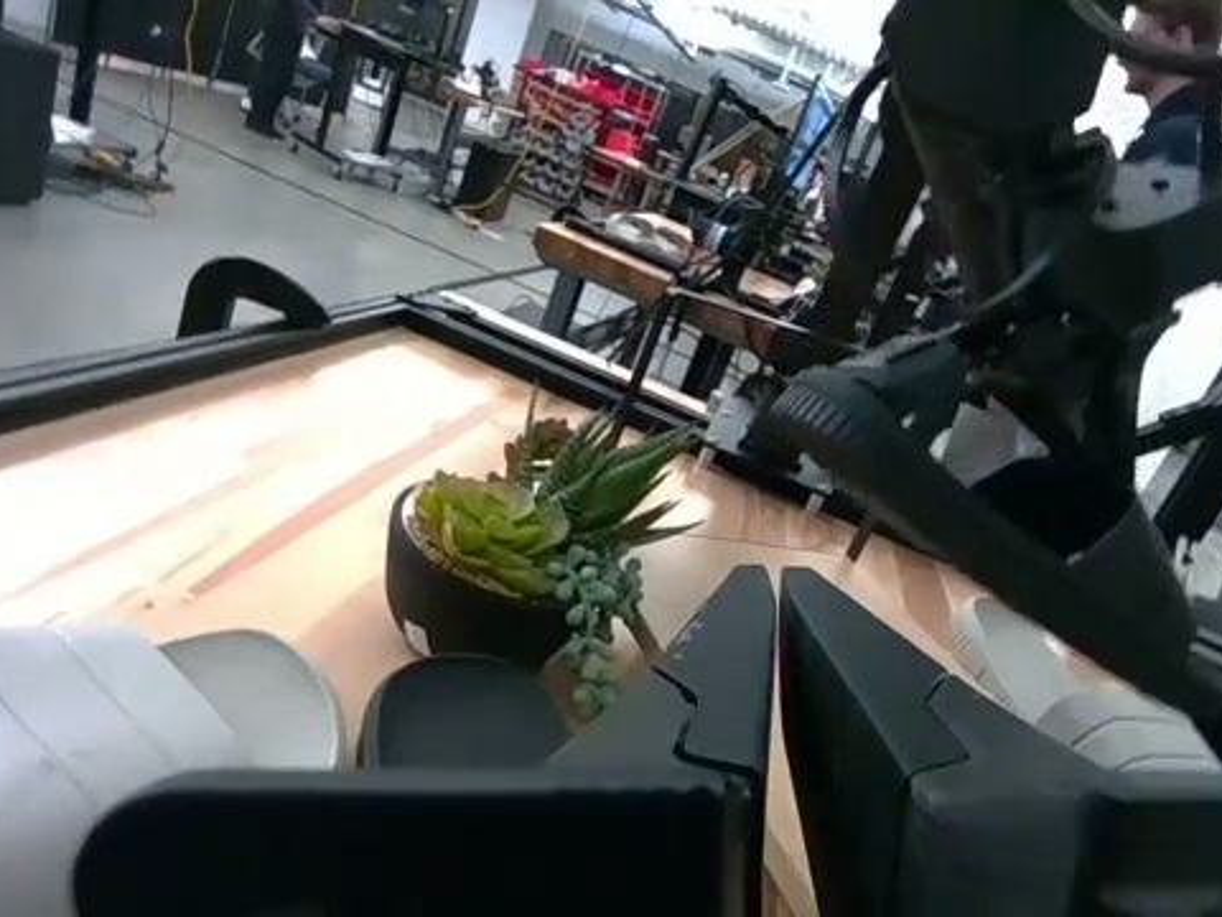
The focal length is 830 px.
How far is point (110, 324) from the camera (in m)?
2.54
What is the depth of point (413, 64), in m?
4.74
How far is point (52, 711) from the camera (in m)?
0.21
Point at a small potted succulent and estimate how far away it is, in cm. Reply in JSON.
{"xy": [512, 569], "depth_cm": 34.2}
